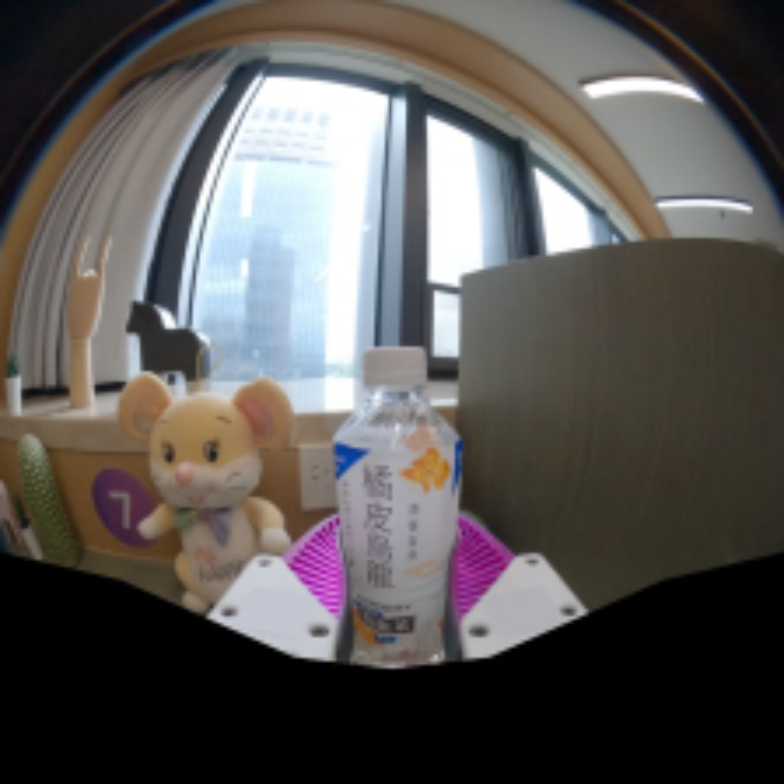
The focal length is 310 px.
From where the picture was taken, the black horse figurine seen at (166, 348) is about 12.6 in away.
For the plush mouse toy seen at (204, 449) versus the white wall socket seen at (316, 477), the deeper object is the white wall socket.
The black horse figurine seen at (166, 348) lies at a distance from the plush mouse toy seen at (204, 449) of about 7.8 in.
